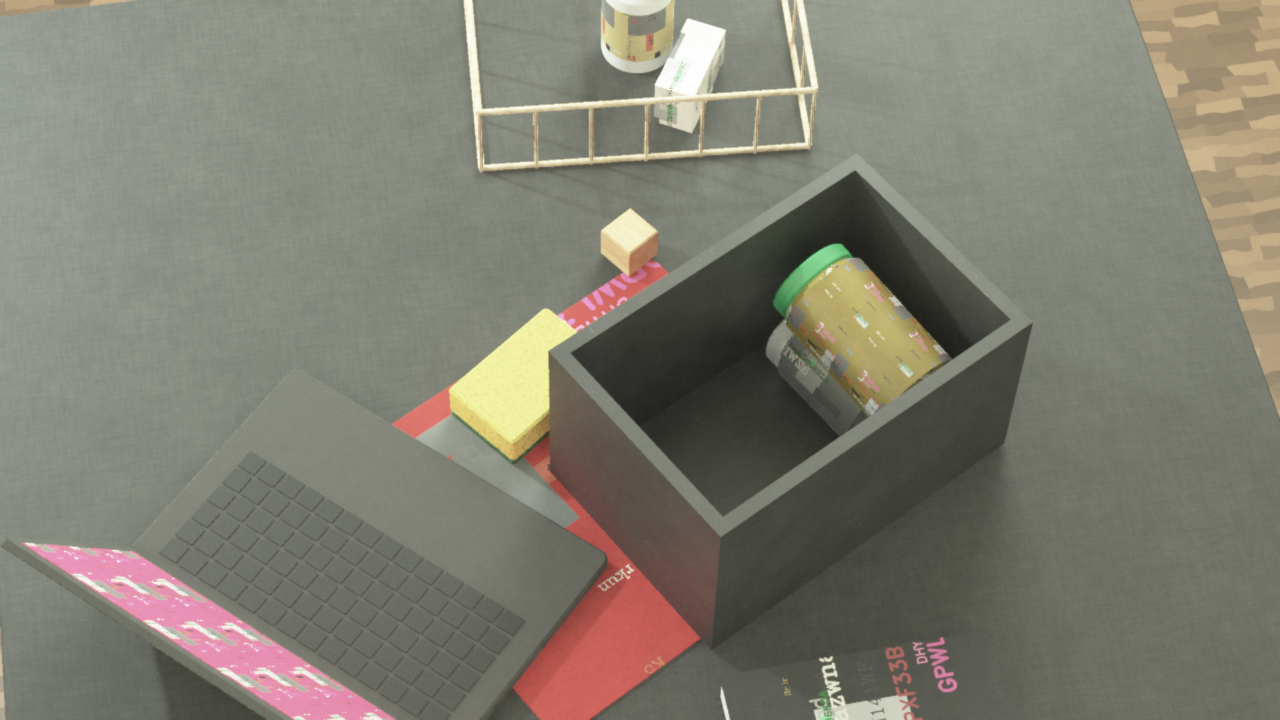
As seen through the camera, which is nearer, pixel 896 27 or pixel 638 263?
pixel 638 263

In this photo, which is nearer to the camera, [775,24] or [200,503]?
[200,503]

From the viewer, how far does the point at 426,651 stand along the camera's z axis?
208.4 cm

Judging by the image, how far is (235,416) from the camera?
221.4 cm

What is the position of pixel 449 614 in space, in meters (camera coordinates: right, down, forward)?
(-0.144, 0.192, 2.102)

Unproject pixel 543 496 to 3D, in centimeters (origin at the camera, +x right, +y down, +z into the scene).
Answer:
(-7.5, 10.6, 217.6)

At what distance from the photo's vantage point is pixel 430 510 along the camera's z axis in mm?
2153

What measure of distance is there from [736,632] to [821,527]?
0.108 m

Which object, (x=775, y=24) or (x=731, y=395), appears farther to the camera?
(x=775, y=24)

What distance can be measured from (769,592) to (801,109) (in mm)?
489

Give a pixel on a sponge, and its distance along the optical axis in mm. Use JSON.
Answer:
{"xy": [512, 389], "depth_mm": 2189}

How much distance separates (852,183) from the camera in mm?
2158

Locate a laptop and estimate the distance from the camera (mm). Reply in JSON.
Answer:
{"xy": [337, 570], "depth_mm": 2121}

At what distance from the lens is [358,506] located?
215.4cm

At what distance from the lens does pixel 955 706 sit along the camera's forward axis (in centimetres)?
204.8

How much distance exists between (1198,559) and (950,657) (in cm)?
22.9

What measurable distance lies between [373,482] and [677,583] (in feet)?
0.848

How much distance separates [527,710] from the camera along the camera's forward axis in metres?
2.075

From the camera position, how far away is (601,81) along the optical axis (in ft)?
7.910
